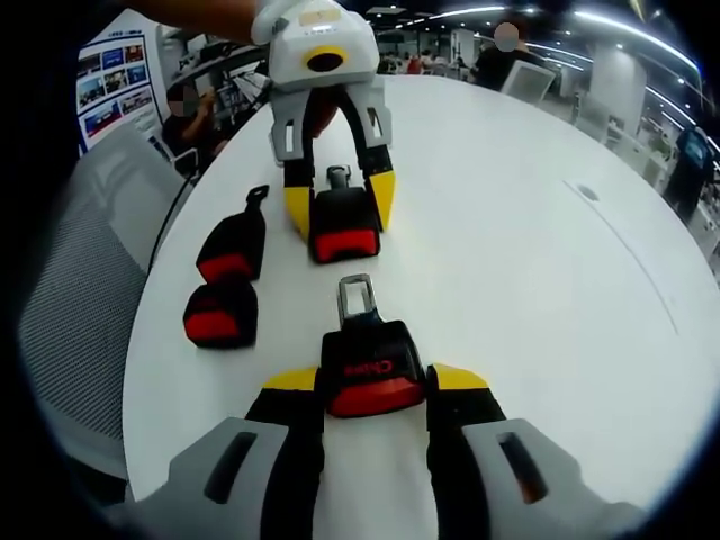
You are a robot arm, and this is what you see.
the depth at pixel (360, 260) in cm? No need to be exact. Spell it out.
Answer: eighteen centimetres
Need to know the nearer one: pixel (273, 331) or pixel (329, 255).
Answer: pixel (273, 331)
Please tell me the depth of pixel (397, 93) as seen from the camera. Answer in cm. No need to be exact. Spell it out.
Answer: sixty-eight centimetres
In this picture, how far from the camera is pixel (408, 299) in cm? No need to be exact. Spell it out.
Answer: fifteen centimetres
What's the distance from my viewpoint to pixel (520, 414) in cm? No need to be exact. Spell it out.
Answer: ten centimetres
